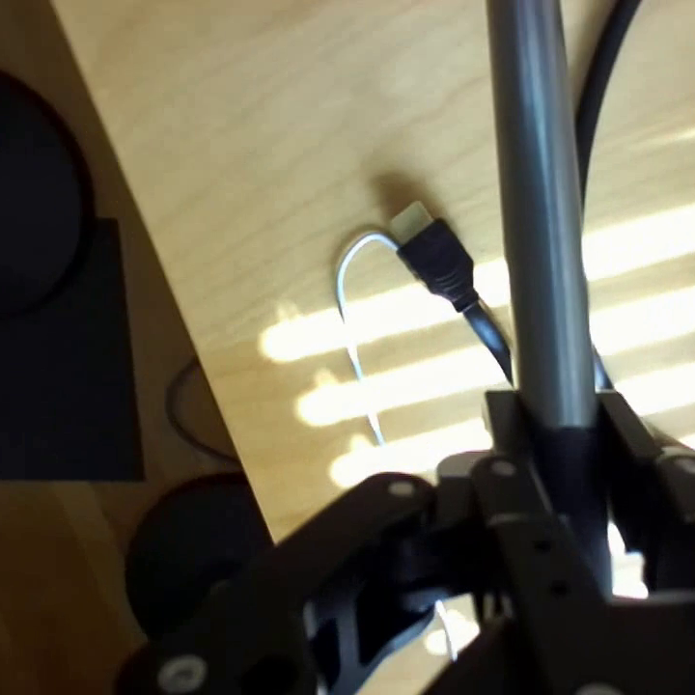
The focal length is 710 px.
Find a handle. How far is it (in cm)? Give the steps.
Position in the image: (540, 194)
Opposite edges: (502, 216), (580, 210)
Size in pixels = √((580 − 502)² + (216 − 210)²) = 78 px
Real size ≈ 1.6 cm
Depth = focal length × real size / size in pixels = 710 × 1.6 / 78 = 14.6 cm
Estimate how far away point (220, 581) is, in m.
1.093
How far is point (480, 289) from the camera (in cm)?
25.9
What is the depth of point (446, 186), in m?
0.249
